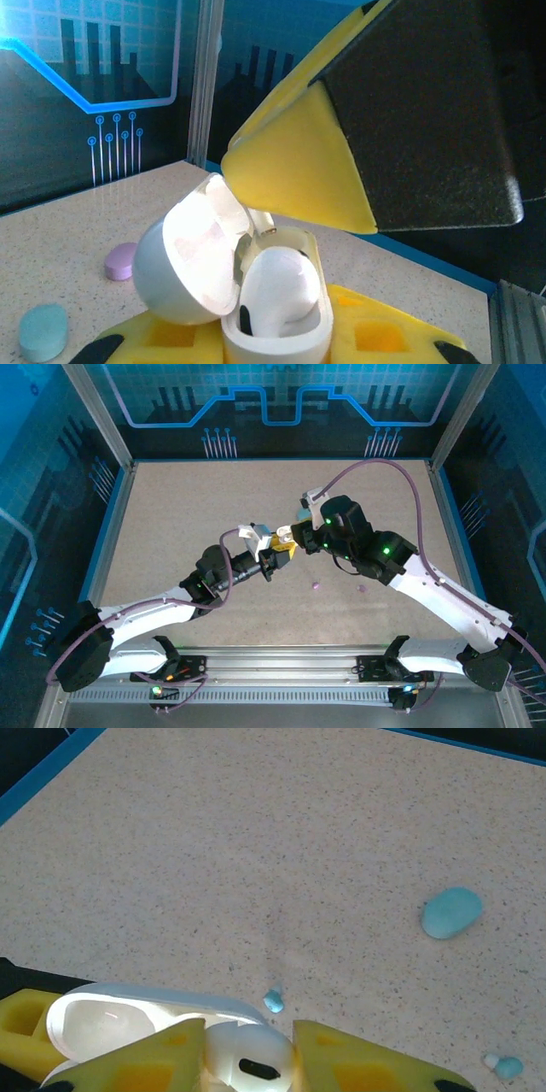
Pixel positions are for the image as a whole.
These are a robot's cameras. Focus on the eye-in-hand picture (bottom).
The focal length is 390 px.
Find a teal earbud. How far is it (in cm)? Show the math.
Location: (273, 1002)
Edges: (271, 988), (275, 1012)
Span in pixels = √((275 - 271)² + (1012 - 988)²) = 24 px
Actual span ≈ 2.4 cm
Distance = focal length · actual span / span in pixels = 390 · 2.4 / 24 = 39.0 cm
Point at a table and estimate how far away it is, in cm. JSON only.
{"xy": [254, 804], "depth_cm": 53.7}
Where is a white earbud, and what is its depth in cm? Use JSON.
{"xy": [246, 1051], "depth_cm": 8.3}
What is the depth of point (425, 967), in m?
0.38
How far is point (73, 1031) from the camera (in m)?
0.10
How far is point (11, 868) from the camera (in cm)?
55.6
